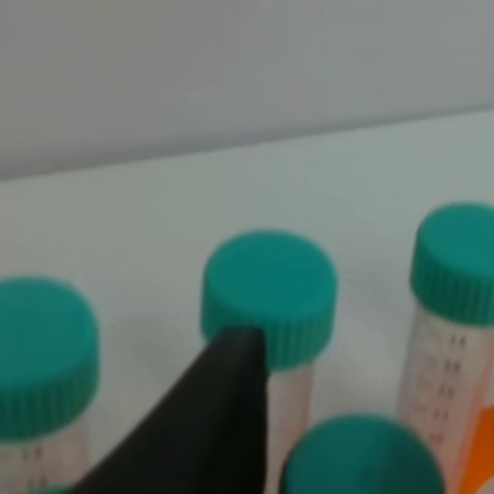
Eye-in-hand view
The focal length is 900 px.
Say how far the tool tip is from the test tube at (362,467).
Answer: About 3.4 centimetres from the test tube at (362,467).
